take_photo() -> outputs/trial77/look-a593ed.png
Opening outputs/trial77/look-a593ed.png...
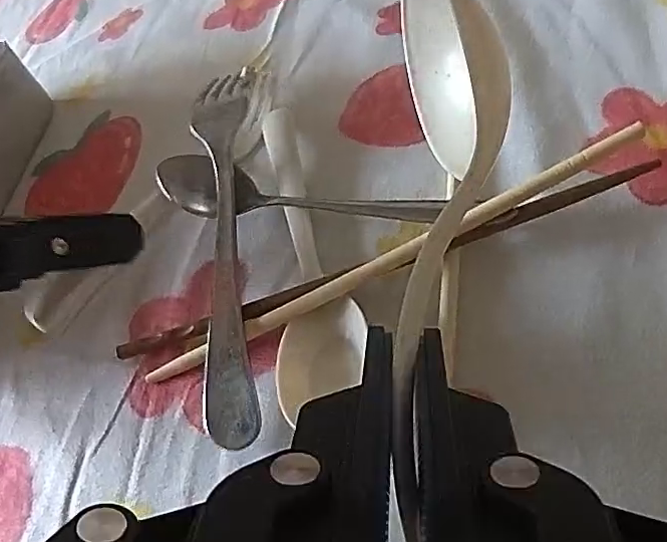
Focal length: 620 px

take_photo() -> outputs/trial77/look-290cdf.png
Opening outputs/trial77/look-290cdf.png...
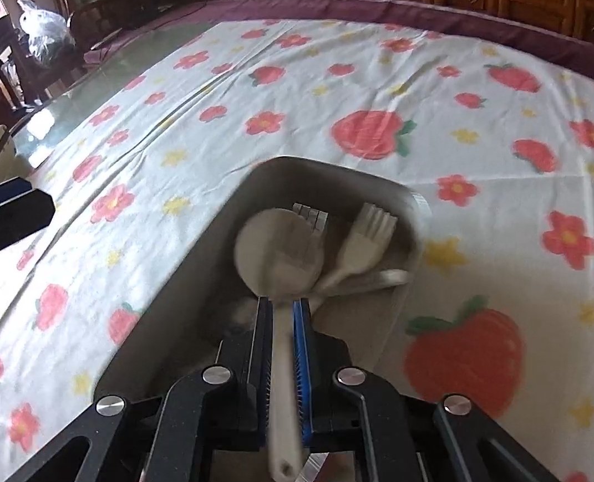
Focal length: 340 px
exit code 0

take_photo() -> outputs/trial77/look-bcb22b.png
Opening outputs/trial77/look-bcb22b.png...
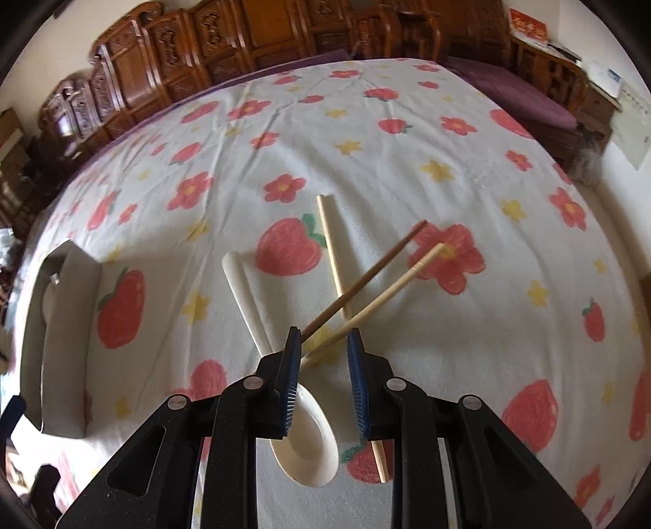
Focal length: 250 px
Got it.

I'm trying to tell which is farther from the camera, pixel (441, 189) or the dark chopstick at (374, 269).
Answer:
pixel (441, 189)
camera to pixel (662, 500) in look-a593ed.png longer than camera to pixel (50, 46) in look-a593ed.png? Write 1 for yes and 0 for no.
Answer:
0
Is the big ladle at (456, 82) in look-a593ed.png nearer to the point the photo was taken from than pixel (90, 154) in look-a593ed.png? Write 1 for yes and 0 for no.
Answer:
1
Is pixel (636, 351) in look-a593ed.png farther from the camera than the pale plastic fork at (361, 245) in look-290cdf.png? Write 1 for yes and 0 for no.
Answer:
0
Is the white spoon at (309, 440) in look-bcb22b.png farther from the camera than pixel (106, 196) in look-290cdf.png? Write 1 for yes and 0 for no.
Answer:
0
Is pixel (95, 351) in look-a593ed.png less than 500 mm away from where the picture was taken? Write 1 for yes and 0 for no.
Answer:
1
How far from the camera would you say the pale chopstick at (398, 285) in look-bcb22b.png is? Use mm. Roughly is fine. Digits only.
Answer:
146
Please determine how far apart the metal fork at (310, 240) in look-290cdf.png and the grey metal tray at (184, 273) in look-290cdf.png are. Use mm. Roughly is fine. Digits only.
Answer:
82
